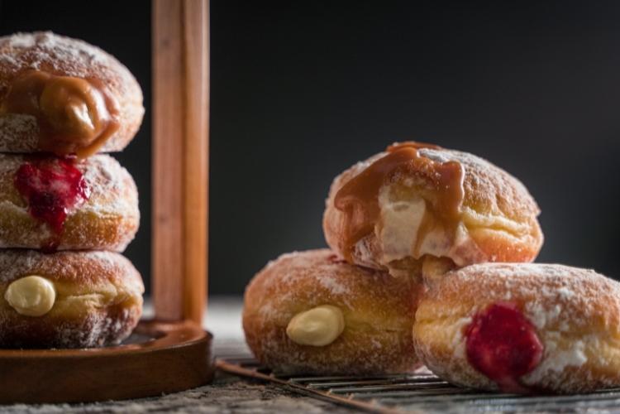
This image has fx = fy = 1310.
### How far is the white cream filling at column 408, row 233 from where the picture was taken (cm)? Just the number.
53.7

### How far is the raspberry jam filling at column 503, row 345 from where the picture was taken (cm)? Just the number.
49.3

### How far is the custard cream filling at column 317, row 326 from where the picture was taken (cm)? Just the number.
55.3

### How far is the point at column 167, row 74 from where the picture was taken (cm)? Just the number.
67.4

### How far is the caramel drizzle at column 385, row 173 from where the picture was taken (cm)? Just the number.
54.5

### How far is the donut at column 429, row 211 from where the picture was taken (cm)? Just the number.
53.5

